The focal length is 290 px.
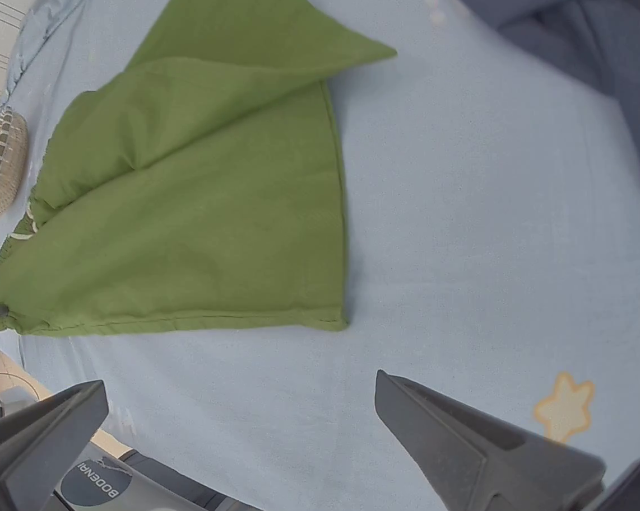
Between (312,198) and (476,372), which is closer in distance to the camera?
(476,372)

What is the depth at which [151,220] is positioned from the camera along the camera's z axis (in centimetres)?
19.9

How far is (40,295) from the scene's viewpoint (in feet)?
0.804

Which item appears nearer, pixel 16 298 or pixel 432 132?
pixel 432 132

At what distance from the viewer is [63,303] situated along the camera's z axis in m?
0.236

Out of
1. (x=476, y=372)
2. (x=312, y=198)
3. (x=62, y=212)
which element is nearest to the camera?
(x=476, y=372)

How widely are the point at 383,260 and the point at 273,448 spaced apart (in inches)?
5.35

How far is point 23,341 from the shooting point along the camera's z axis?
0.313m

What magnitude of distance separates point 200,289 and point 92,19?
627 mm

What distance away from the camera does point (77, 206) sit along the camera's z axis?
20.3 cm

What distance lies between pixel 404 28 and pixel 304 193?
130 millimetres

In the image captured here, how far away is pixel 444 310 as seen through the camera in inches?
5.84

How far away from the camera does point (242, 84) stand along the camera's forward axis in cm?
15.6

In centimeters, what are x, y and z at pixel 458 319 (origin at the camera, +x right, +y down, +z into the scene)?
(7.1, 3.2, 14.6)

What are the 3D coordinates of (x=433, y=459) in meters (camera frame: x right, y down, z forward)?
(0.033, 0.052, 0.068)

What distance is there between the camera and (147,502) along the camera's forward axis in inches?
7.19

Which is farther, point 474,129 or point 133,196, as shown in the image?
point 133,196

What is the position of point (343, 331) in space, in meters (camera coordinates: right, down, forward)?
(0.014, 0.042, 0.163)

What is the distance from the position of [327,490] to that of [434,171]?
194 mm

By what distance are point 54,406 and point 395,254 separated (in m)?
0.158

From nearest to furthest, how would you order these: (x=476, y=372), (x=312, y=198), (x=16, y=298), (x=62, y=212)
(x=476, y=372), (x=312, y=198), (x=62, y=212), (x=16, y=298)

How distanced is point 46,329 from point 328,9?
46.3cm

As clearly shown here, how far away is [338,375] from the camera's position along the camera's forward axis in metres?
0.162
